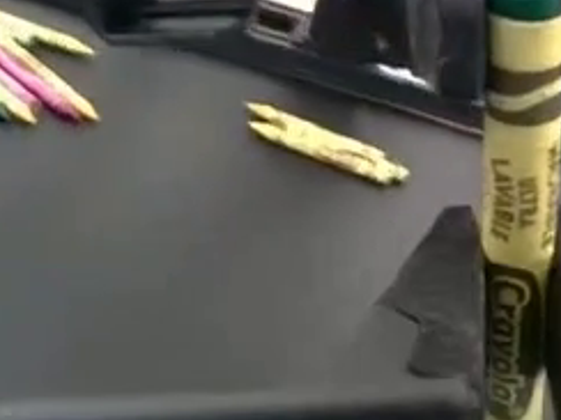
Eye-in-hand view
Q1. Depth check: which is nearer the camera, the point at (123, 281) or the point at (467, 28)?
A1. The point at (467, 28).

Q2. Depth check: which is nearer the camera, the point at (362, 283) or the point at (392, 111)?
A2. The point at (362, 283).

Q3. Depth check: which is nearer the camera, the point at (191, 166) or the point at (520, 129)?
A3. The point at (520, 129).

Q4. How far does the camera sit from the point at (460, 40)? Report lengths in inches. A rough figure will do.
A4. 4 in.

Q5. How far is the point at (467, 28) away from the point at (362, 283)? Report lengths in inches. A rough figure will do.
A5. 12 in.

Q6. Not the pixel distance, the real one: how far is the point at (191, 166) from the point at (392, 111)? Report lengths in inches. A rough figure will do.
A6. 6 in.

